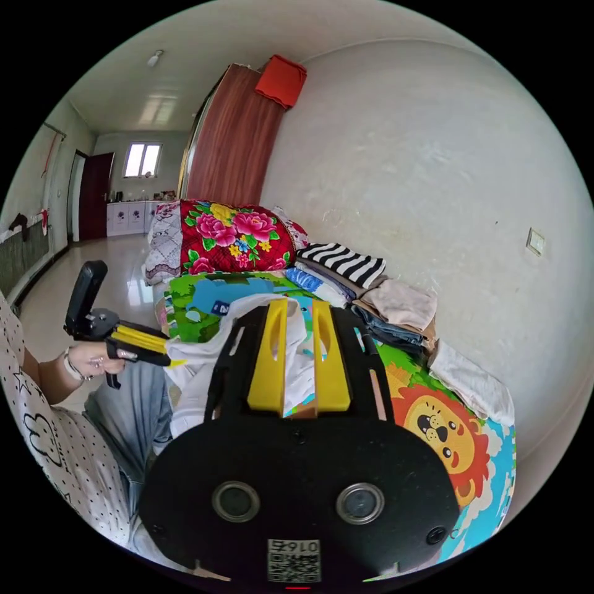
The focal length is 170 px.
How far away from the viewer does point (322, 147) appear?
1.19 m

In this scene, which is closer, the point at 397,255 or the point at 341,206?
the point at 397,255

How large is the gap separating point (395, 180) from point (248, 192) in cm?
147.0

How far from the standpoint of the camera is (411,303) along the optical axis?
79.6 cm

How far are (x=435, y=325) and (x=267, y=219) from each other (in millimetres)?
1402

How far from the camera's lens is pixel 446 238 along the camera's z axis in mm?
774

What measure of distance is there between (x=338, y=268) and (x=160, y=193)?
16.684 ft

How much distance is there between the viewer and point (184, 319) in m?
0.55

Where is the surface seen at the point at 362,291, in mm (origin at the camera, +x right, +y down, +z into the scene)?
(327, -55, 869)

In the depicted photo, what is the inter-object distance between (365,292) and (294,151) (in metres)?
1.63

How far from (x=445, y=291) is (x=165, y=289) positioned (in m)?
1.52

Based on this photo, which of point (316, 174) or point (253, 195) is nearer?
point (316, 174)

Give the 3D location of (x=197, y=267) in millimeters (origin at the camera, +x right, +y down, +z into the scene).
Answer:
(-547, -185, 830)

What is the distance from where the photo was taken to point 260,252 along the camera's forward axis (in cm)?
110.6

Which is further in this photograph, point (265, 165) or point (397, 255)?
point (265, 165)

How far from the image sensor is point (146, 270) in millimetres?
661

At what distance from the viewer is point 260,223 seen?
1.20m

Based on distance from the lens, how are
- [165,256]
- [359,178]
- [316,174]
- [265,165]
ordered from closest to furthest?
[165,256]
[359,178]
[316,174]
[265,165]

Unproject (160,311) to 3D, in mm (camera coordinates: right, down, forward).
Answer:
(-569, 38, 583)

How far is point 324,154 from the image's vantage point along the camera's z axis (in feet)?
3.91

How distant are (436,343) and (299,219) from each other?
1441 mm

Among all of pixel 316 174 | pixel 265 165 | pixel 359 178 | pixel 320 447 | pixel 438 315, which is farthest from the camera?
pixel 265 165

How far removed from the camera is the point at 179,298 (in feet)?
2.11
